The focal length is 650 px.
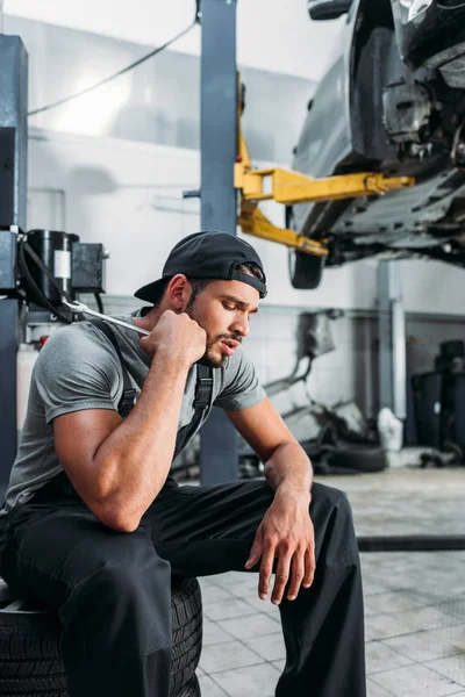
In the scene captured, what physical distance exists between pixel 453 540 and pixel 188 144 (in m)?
4.60

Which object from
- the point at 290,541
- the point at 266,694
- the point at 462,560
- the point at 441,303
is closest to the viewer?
the point at 290,541

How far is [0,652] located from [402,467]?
5.55 m

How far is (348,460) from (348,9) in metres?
3.74

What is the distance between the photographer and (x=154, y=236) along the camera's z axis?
614 centimetres

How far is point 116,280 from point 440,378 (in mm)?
3494

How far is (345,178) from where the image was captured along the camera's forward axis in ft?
10.2

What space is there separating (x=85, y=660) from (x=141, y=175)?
5.57 m

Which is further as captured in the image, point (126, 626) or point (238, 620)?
point (238, 620)

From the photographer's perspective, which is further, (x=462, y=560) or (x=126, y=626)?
(x=462, y=560)

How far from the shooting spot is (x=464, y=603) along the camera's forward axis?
7.45 feet

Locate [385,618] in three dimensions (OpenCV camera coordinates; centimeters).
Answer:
(50, 88, 211)

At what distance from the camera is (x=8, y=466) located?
7.35 ft

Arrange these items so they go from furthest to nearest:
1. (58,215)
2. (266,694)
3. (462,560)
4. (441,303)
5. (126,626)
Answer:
(441,303), (58,215), (462,560), (266,694), (126,626)

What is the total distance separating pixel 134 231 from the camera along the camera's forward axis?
608 centimetres

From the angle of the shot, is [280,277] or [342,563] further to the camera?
[280,277]

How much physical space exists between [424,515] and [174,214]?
3694 mm

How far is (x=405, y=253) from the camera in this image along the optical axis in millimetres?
5395

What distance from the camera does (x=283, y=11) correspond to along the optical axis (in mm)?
6125

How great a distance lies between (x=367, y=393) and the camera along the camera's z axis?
737 centimetres

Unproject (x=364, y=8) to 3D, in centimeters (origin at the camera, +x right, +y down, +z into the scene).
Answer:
(56, -146, 277)

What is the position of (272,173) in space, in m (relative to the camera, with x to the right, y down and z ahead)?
(0.19, -0.85, 3.13)

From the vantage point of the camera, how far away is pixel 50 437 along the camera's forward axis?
1332 mm
